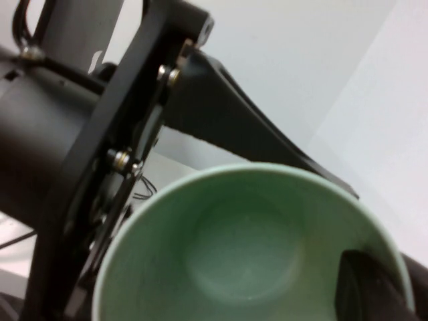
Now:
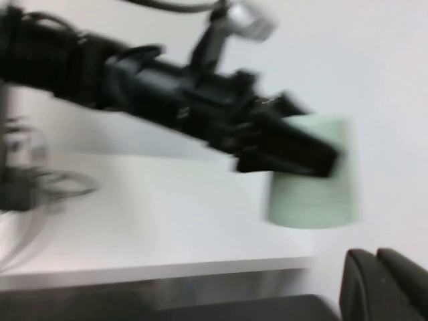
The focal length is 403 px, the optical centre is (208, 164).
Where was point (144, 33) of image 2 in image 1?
[254, 41]
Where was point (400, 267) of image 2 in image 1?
on the gripper
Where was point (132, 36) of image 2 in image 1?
[238, 41]
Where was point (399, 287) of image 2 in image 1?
on the gripper
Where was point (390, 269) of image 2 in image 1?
on the gripper
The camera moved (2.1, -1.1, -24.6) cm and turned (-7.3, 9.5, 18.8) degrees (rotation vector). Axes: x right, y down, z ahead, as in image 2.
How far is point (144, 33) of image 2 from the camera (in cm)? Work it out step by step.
Match in image 1: (254, 41)
Lens distortion: small
Without the rotation = (254, 41) rotated by (7.3, -9.5, -18.8) degrees = (136, -15)
Shift in y = -15 - 33 = -48 px
Pixels from centre = -15 - 164 = -179 px
Depth = (focal length * move down - pixels from centre * move ahead) / shift = (403 * (-1.1) - (-179) * (-24.6)) / (-48) = (-443.3 - 4403.4) / (-48) = -4846.7 / (-48) = 101.0 cm
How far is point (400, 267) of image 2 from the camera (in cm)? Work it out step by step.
Match in image 1: it moves with the camera, so can't triangulate
Depth ≈ 9.9 cm
